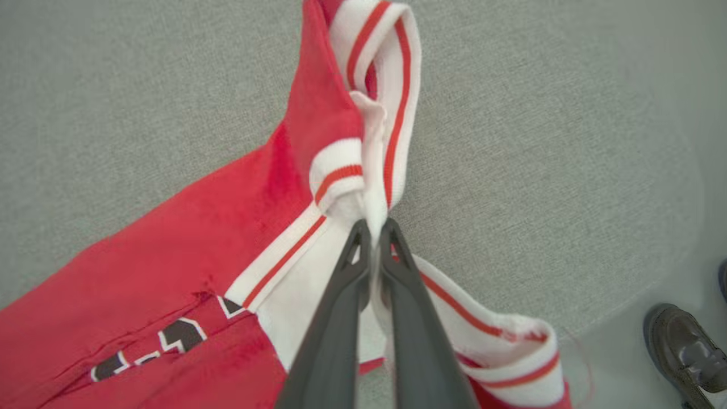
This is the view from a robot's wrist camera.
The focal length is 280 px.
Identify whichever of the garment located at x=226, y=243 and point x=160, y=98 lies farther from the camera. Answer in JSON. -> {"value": "point x=160, y=98"}
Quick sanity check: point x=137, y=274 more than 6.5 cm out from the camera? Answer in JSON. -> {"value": true}
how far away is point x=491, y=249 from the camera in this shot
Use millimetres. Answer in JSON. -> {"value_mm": 180}
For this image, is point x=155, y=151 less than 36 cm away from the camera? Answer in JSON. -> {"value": true}
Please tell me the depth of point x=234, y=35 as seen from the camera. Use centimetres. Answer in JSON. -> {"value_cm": 18.9}
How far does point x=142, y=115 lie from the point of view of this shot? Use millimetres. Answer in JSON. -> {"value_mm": 181}
